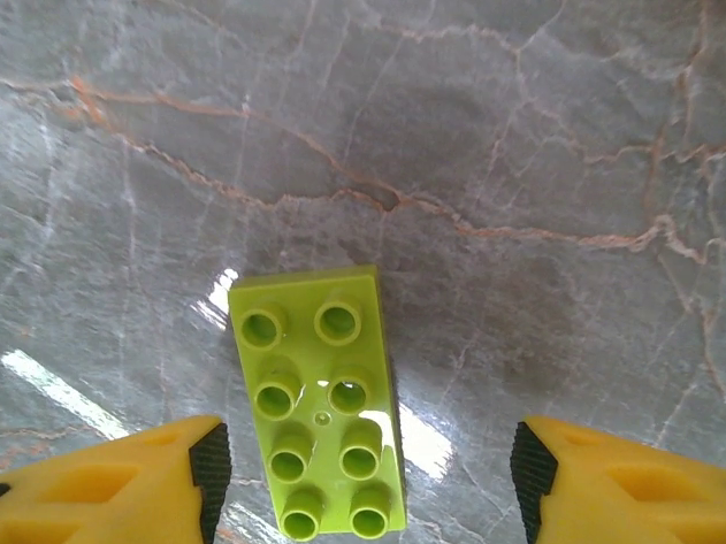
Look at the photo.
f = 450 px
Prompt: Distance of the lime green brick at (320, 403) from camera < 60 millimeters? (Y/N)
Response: N

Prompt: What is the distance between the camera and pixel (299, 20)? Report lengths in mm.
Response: 87 millimeters

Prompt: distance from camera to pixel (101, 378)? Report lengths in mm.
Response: 114 millimeters

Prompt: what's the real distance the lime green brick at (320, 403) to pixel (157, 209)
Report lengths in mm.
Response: 56 millimeters

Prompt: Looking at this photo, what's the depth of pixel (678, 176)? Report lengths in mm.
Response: 88 millimeters

